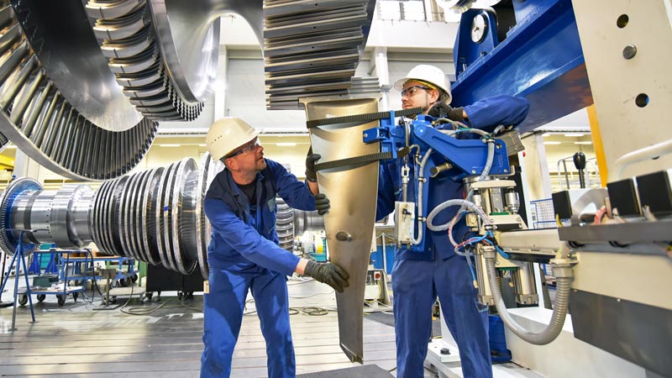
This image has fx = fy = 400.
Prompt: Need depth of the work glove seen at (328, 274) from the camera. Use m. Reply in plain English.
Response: Its depth is about 1.79 m.

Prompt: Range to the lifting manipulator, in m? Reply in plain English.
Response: Roughly 1.87 m from the viewpoint.

